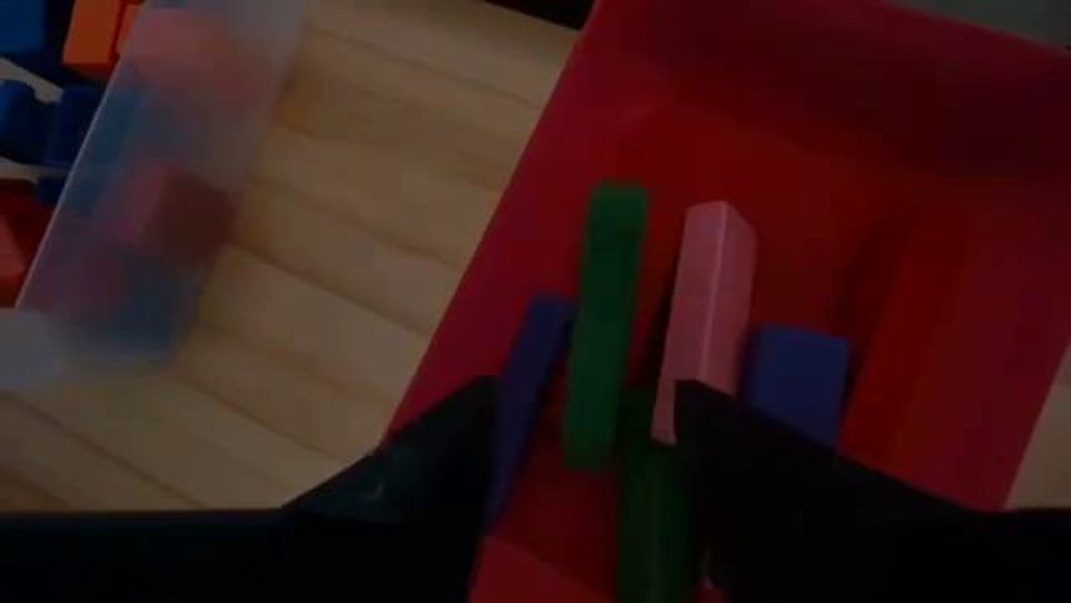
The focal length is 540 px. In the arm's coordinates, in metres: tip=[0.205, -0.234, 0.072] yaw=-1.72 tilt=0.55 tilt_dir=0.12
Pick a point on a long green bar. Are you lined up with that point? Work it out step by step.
Long green bar: at (606, 302)
Spot straight below the gripper: (603, 396)
Error right in the image: about 0.001 m
Error up in the image: about 0.024 m
Image right, in the arm's axes = (cos(yaw), sin(yaw)) = (cos(-1.72), sin(-1.72)) = (-0.149, -0.989)
Image up, in the arm's axes = (-sin(yaw), cos(yaw)) = (0.989, -0.149)
Move = error right * image right + error up * image up = 0.001 * (-0.149, -0.989) + 0.024 * (0.989, -0.149) = (0.024, -0.005) m
New position = tip + move = (0.205, -0.234) + (0.024, -0.005) = (0.229, -0.239) m
Length of the move = sqrt(0.024^2 + (-0.005)^2) = 0.025 m
Lined up (within 0.02 m)? 0.025 >= 0.02, so no
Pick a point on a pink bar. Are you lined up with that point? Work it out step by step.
Pink bar: at (712, 302)
Spot straight below the gripper: (603, 396)
Error right in the image: about 0.030 m
Error up in the image: about 0.027 m
Image right, in the arm's axes = (cos(yaw), sin(yaw)) = (cos(-1.72), sin(-1.72)) = (-0.149, -0.989)
Image up, in the arm's axes = (-sin(yaw), cos(yaw)) = (0.989, -0.149)
Move = error right * image right + error up * image up = 0.030 * (-0.149, -0.989) + 0.027 * (0.989, -0.149) = (0.022, -0.034) m
New position = tip + move = (0.205, -0.234) + (0.022, -0.034) = (0.227, -0.268) m
Length of the move = sqrt(0.022^2 + (-0.034)^2) = 0.040 m
Lined up (within 0.02 m)? 0.040 >= 0.02, so no
